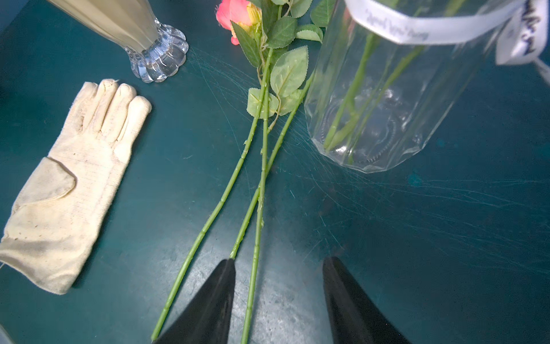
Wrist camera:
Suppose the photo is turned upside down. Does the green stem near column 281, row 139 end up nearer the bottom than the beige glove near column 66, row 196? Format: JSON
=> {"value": "yes"}
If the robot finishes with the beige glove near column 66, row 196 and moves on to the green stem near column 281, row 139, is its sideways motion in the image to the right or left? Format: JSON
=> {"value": "right"}
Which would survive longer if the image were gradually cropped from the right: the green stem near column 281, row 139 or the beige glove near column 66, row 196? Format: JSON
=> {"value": "the beige glove"}
